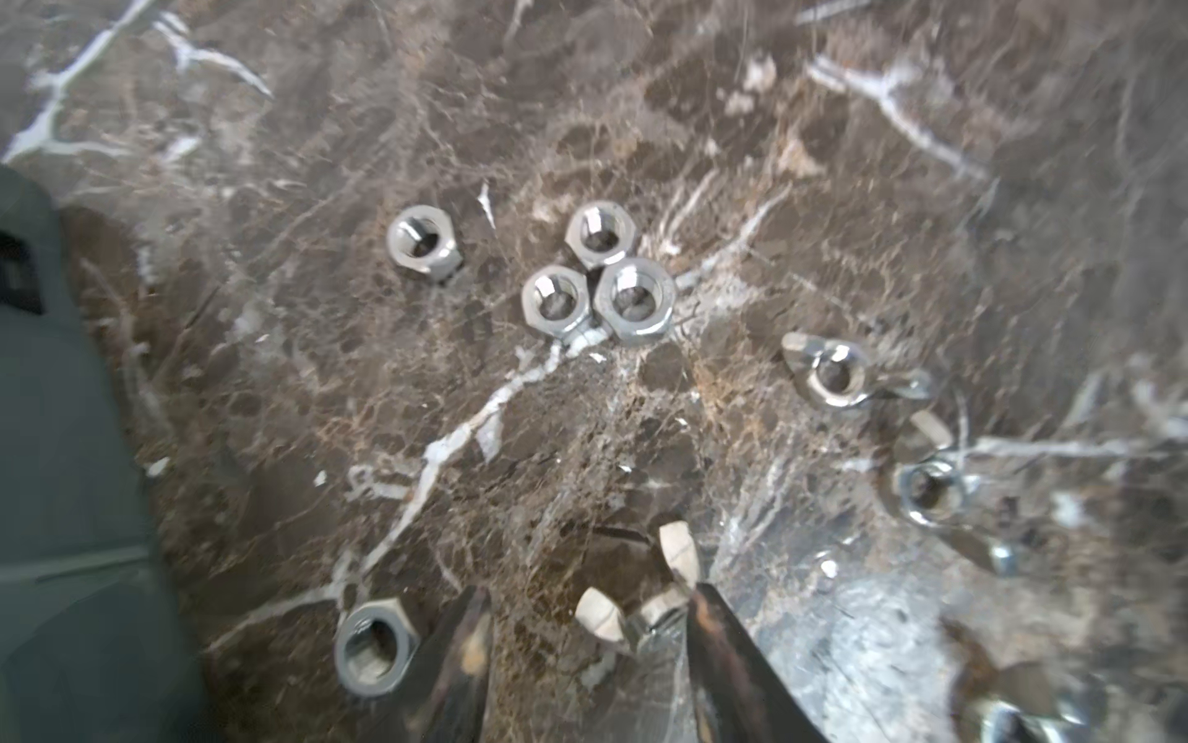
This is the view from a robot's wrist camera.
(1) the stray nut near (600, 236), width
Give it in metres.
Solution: Side to side, the width of the stray nut near (600, 236) is about 0.021 m.
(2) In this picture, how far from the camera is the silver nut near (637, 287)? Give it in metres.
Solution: The camera sees the silver nut near (637, 287) at a depth of 0.140 m.
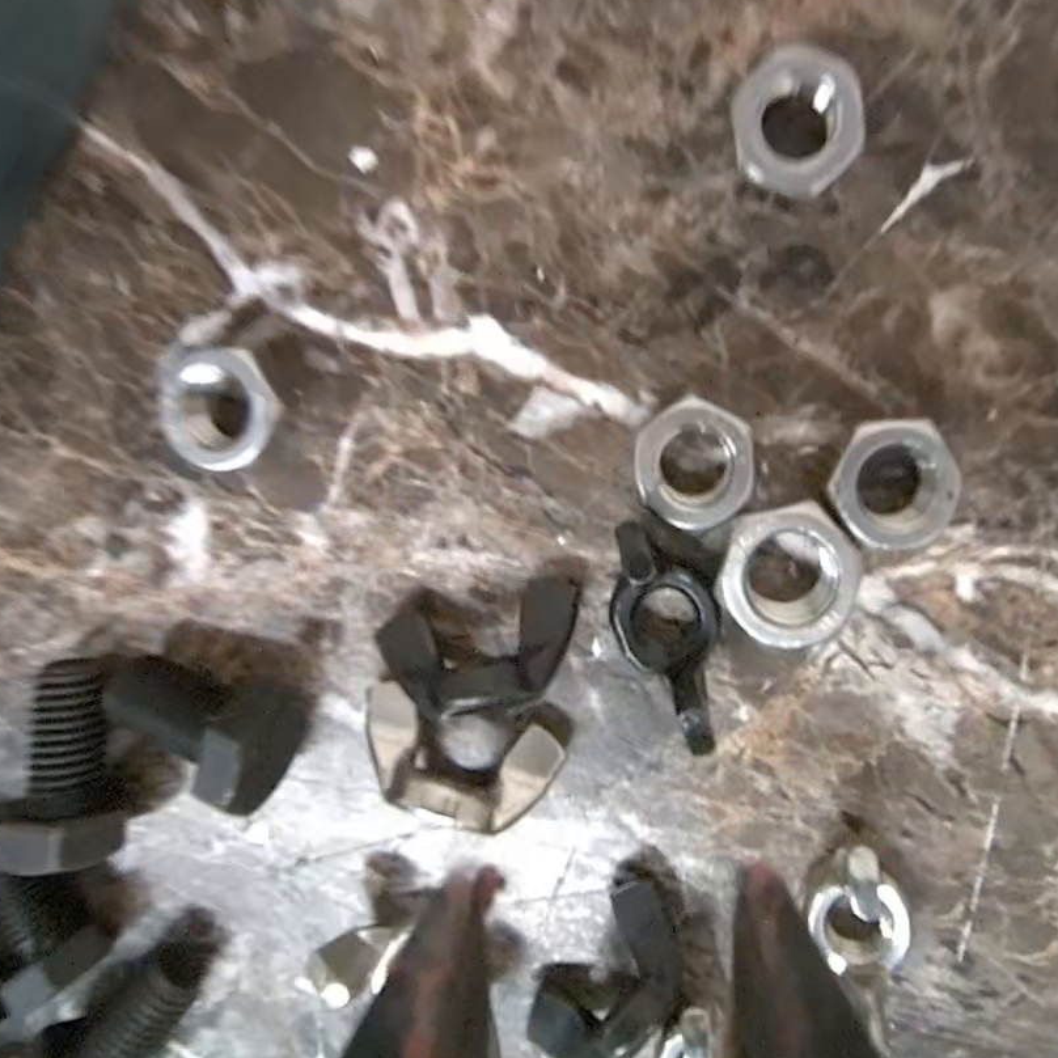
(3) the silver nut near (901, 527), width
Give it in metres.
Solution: Side to side, the width of the silver nut near (901, 527) is about 0.022 m.
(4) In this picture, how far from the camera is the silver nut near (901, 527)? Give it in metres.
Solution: The camera sees the silver nut near (901, 527) at a depth of 0.153 m.
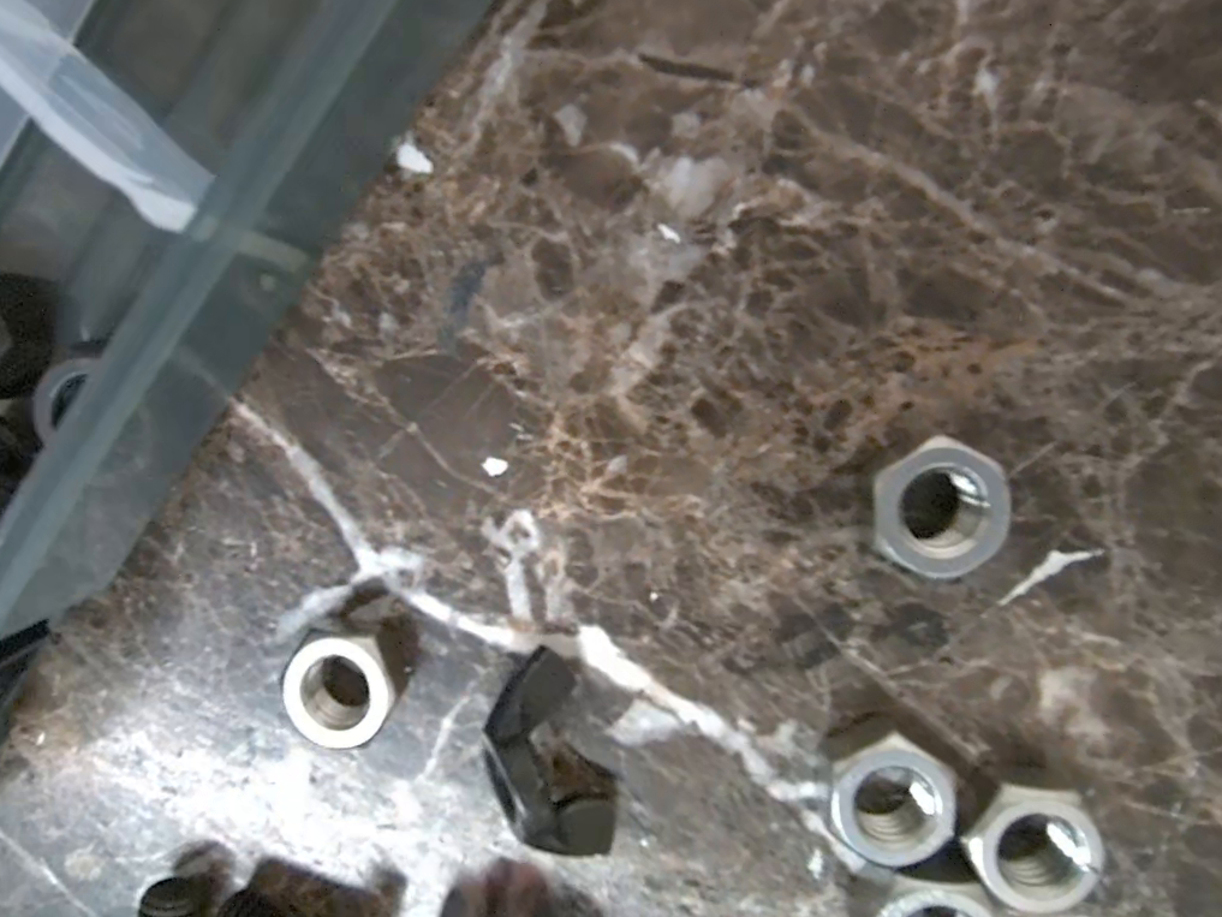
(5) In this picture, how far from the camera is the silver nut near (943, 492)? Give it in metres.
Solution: The camera sees the silver nut near (943, 492) at a depth of 0.146 m.
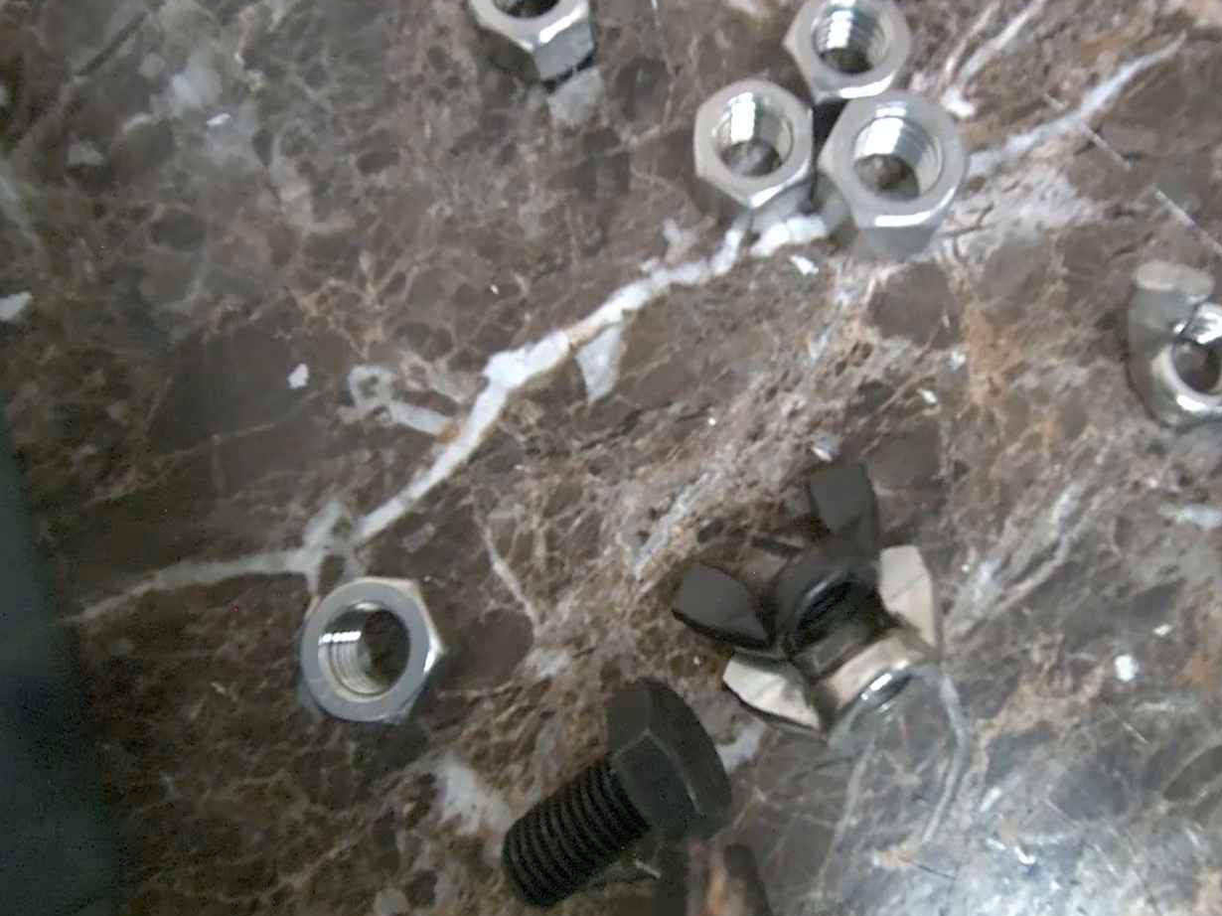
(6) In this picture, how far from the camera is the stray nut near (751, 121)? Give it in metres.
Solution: The camera sees the stray nut near (751, 121) at a depth of 0.123 m.
